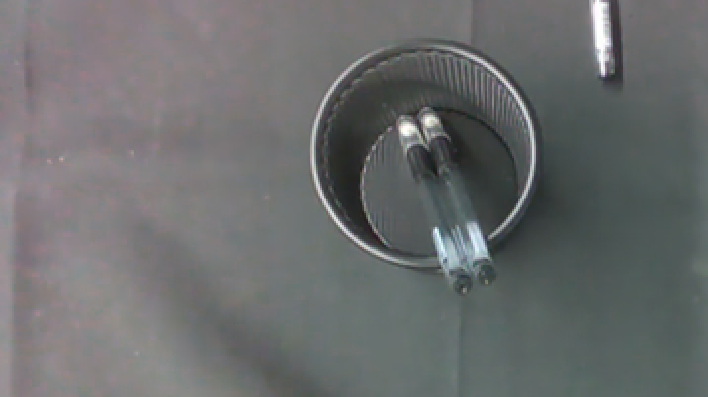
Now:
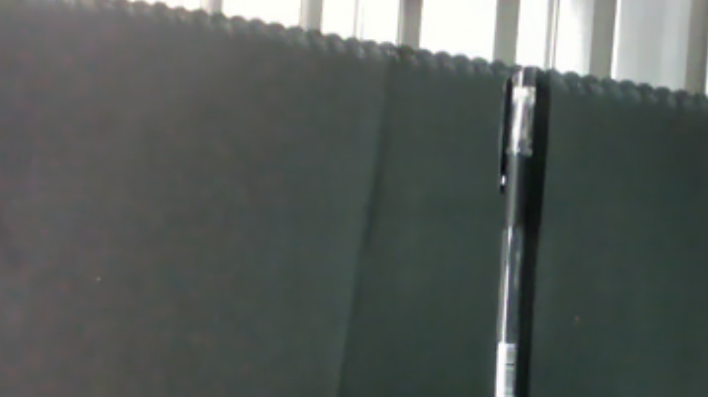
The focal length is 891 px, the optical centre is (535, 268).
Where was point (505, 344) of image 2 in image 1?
[599, 3]
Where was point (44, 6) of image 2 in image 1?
out of view
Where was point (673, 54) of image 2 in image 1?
out of view
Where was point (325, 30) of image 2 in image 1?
out of view
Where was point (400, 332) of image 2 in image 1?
[513, 11]
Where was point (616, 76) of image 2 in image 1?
out of view
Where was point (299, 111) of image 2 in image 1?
out of view
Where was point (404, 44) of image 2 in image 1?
out of view
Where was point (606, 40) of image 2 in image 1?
out of view
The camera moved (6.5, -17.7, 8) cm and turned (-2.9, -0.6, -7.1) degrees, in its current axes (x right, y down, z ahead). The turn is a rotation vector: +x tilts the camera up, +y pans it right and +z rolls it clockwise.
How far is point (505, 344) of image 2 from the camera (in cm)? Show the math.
Match in image 1: (599, 3)
Lens distortion: small
Without the rotation = (599, 3) rotated by (2.9, 0.6, 7.1) degrees = (645, -36)
Disparity in y = -36 - 344 = -380 px
Pixels from centre = -36 - 268 = -304 px
Depth = (focal length * move down - pixels from centre * move ahead) / disparity = (891 * (-17.7) - (-304) * 8) / (-380) = (-15770.7 - (-2432)) / (-380) = -13338.7 / (-380) = 35.1 cm
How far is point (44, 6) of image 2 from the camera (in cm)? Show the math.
Match in image 1: out of view, so can't triangulate
Depth by eye ~ 35.8 cm
